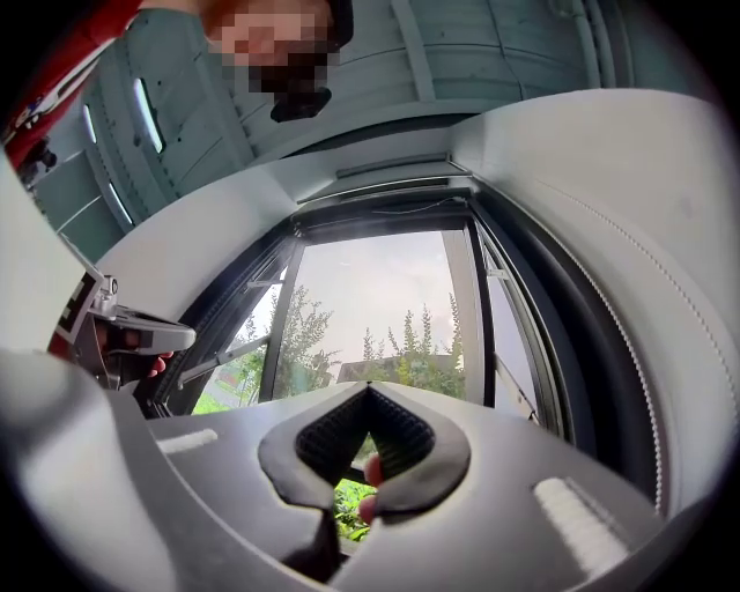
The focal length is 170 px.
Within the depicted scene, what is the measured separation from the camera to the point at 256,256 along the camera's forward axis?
519mm

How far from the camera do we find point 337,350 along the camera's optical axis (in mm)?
522

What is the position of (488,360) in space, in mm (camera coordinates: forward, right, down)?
(350, 283, 149)

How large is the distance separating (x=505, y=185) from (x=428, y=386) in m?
0.555

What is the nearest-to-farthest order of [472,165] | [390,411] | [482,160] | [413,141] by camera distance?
[390,411] → [482,160] → [472,165] → [413,141]

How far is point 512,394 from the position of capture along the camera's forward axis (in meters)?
0.235

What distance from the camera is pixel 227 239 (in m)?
0.438

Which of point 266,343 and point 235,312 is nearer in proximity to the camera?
point 235,312

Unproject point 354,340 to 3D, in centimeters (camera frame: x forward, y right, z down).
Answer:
(51.9, -3.8, 13.3)

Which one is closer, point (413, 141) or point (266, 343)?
point (266, 343)

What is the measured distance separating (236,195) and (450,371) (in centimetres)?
82.0

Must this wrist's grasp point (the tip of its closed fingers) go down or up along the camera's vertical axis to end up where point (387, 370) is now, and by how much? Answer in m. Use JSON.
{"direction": "down", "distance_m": 0.150}

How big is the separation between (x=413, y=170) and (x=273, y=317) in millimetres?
967

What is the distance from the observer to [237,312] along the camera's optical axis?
474mm

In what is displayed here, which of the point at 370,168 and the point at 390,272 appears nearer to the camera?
the point at 390,272

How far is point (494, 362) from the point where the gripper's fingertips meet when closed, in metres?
0.394

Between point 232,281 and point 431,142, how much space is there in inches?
49.15

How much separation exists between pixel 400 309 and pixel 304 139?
1463 mm

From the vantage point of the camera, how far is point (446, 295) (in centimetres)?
48.8

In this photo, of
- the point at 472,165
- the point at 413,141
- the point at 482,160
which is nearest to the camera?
the point at 482,160

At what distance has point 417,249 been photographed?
57.3 centimetres

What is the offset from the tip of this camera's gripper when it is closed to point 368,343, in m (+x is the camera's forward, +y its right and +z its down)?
(0.397, 0.010, 0.086)

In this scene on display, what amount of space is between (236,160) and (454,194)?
2.040 meters

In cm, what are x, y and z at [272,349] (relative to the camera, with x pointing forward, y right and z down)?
(56.7, -33.6, 18.9)

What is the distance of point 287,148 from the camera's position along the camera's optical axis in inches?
43.40

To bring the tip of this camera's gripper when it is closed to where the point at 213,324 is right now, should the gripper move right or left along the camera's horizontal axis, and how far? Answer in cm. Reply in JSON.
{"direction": "left", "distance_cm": 40.3}

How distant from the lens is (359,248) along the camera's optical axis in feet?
2.131
